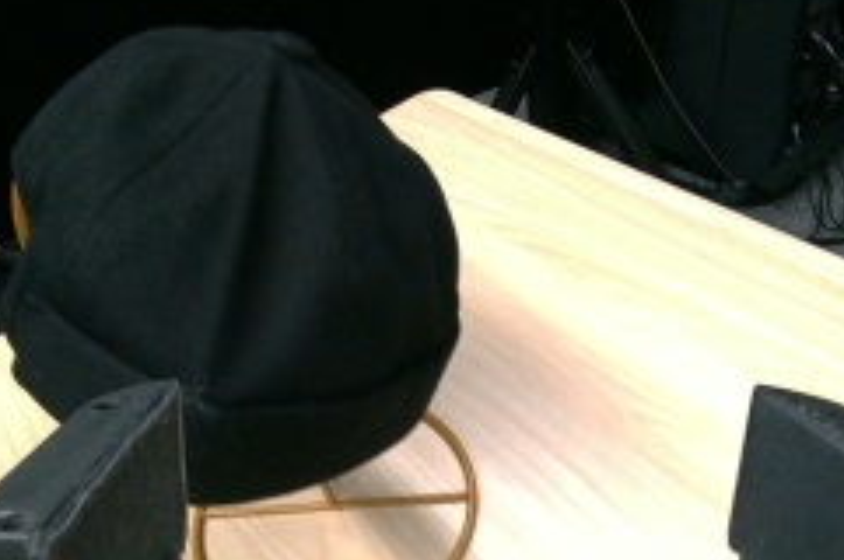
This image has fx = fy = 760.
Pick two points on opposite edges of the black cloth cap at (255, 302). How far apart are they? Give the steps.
Real size ≈ 16.0 cm
Endpoints: (51, 98), (393, 440)
Size in the image = √((393 - 51)² + (440 - 98)²) = 484 px
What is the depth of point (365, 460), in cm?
25.9
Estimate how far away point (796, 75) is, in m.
1.275
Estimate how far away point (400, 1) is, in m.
1.308
